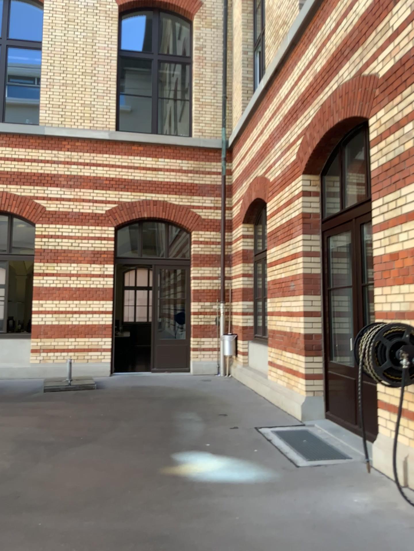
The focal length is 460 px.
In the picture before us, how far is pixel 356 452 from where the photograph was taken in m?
4.29

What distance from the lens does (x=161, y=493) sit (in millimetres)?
3426

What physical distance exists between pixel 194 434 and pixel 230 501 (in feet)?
5.54

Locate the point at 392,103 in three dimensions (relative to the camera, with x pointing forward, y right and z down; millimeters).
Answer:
(3842, 1550, -1435)

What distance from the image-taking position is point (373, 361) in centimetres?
327

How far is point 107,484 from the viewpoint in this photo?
361 cm

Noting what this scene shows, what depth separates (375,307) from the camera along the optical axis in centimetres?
415

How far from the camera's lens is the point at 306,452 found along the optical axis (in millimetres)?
4305

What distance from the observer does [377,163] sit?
4.05 metres

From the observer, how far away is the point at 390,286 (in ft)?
12.9

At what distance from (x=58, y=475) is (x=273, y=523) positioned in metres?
1.87

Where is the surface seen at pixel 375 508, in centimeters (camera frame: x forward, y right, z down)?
(310, 113, 159)

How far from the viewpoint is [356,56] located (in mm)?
4555

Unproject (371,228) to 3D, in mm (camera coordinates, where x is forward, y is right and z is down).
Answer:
(4168, 1485, -418)
